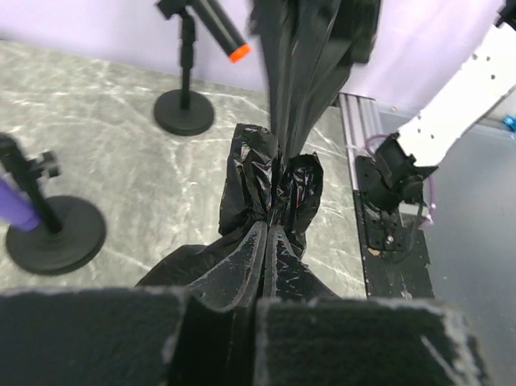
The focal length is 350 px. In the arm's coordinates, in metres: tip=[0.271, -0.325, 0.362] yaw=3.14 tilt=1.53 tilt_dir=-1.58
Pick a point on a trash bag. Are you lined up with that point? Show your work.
Trash bag: at (268, 188)
Going straight down, the gripper lands at: (217, 373)
Error right in the picture ≈ -0.002 m
Error up in the picture ≈ 0.020 m
Picture right, in the arm's axes = (cos(yaw), sin(yaw)) = (cos(3.14), sin(3.14)) = (-1.000, 0.002)
Picture up, in the arm's axes = (-sin(yaw), cos(yaw)) = (-0.002, -1.000)
Move = error right * picture right + error up * picture up = -0.002 * (-1.000, 0.002) + 0.020 * (-0.002, -1.000) = (0.002, -0.020) m
New position = tip + move = (0.271, -0.325) + (0.002, -0.020) = (0.273, -0.345) m
Length of the move = sqrt(0.002^2 + (-0.020)^2) = 0.02010 m
Lined up (within 0.02 m)? 0.02010 >= 0.02, so no
